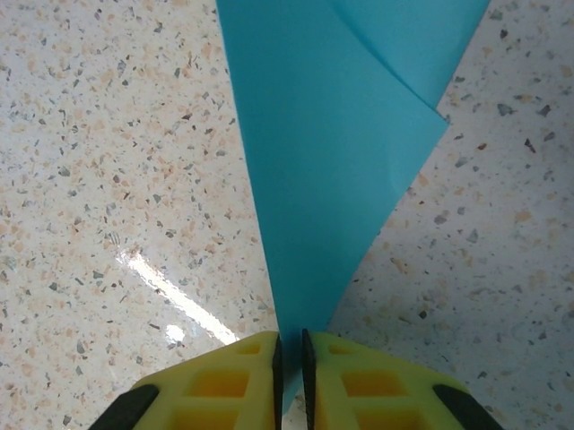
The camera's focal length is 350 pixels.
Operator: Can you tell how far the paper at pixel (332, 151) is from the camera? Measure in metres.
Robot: I'd say 0.105 metres.
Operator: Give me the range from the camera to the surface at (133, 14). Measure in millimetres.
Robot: Somewhere near 118 millimetres.
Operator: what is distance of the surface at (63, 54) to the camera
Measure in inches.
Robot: That's 4.8 inches.
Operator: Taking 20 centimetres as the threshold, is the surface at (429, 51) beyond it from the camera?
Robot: No
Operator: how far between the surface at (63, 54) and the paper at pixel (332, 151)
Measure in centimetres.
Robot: Just about 10.2 centimetres.
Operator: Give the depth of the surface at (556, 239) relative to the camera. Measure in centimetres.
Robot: About 9.3 centimetres.
